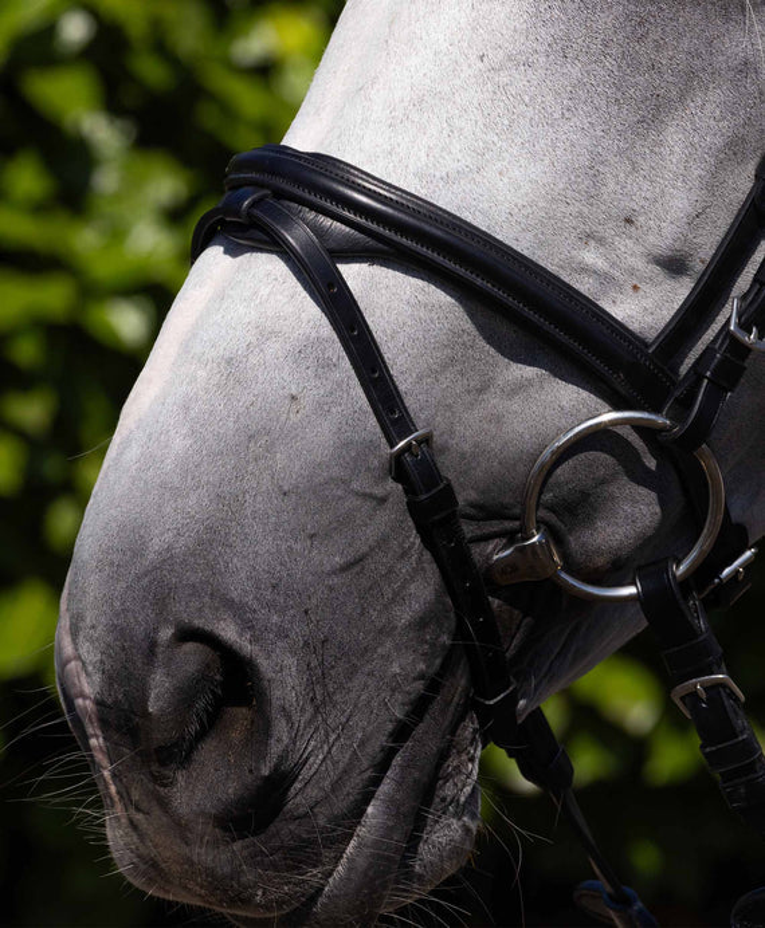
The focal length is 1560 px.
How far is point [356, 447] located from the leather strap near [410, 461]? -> Approx. 22mm.
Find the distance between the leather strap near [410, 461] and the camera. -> Approx. 592mm.
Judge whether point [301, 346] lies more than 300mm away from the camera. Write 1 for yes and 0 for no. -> 1
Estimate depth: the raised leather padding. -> Approx. 594mm.
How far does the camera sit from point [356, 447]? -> Approx. 597mm.
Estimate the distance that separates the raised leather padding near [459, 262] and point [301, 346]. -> Approx. 68mm.
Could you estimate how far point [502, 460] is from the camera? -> Approx. 608mm.
